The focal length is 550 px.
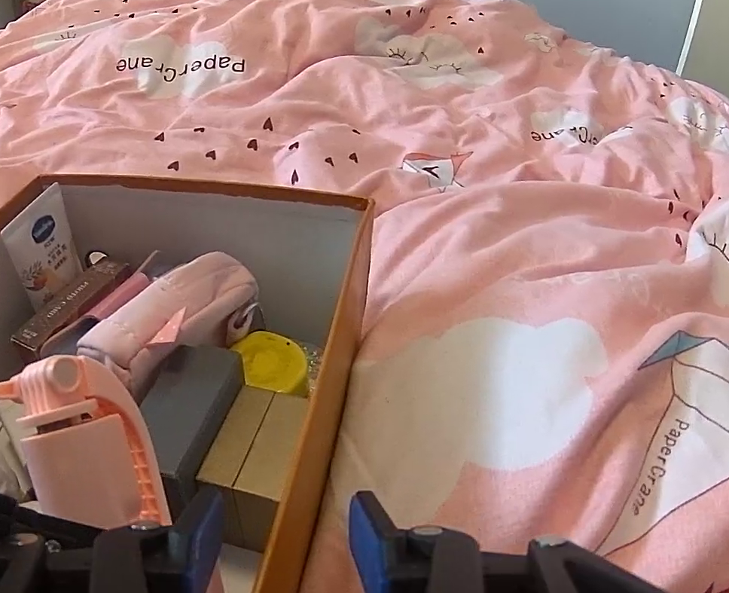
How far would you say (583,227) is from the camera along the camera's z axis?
41.3 cm

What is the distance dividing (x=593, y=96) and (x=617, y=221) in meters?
0.403

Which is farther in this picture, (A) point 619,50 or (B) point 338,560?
(A) point 619,50

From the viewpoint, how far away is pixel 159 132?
0.507 metres

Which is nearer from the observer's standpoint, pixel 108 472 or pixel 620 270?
pixel 108 472

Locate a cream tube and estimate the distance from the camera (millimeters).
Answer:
(44, 255), 305 millimeters

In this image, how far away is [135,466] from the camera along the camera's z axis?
0.167m

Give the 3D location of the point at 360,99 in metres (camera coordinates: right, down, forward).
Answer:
(0.000, -0.236, 0.647)

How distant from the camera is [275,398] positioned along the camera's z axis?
26.5cm

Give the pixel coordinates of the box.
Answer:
(343, 345)

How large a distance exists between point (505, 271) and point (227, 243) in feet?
0.562

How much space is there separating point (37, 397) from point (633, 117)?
86.1 cm

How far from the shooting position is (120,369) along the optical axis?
24.1 cm

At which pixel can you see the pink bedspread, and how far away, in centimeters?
(562, 330), 25.0 centimeters

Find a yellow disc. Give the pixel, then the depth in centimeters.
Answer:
(272, 364), 31.4 centimeters

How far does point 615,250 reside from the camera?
37.9 cm

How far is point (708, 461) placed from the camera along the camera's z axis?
0.188 meters

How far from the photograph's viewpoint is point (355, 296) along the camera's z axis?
0.890ft

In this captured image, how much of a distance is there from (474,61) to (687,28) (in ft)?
4.934

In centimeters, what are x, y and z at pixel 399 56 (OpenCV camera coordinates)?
(6.0, -35.5, 78.4)
